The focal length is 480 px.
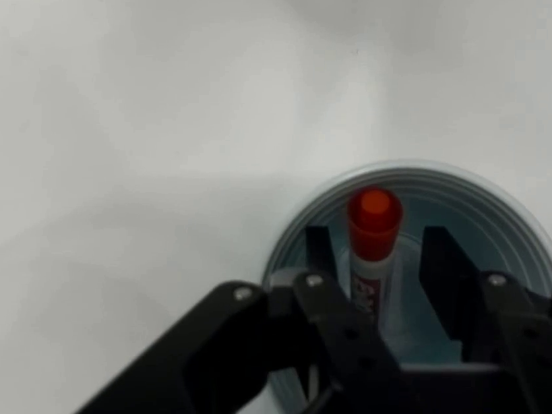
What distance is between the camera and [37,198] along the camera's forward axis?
27.9cm

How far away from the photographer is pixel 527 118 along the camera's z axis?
0.855 ft

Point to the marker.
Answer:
(373,246)

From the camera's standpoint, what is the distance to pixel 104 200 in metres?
0.276

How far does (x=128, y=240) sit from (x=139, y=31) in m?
0.118

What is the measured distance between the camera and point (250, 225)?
0.271 meters

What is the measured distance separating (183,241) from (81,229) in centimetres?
5.9

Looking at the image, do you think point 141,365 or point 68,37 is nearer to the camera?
point 141,365

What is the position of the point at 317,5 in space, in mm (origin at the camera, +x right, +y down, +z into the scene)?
(23, -112, 268)

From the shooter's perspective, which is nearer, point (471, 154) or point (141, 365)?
point (141, 365)

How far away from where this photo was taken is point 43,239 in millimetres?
279

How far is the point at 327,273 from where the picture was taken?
0.131 m

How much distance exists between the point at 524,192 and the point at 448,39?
9.4cm

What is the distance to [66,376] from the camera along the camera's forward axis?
0.913 feet

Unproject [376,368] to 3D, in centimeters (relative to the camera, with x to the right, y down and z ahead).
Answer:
(1.8, 2.9, 8.7)

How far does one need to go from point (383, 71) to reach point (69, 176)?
186 mm

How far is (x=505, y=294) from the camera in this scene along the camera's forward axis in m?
0.118
